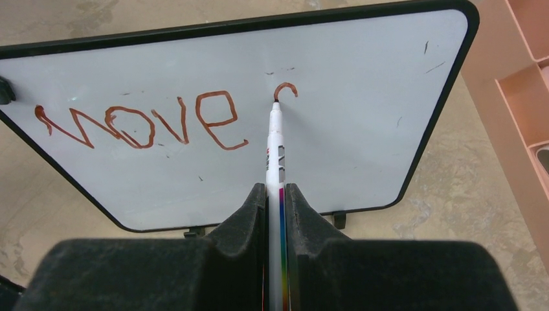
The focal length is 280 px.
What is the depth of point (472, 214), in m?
0.33
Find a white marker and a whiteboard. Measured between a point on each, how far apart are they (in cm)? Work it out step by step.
White marker: at (275, 139), depth ~ 15.9 cm
Whiteboard: at (368, 61), depth ~ 17.0 cm
Gap in the image plane ~ 7.4 cm
Depth gap = 17.0 - 15.9 = 1.1 cm
Straight-line distance = sqrt(gap in the image plane**2 + depth gap**2) = sqrt(7.4**2 + 1.1**2) = 7.5 cm
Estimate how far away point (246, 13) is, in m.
0.35
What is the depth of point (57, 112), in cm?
18.3
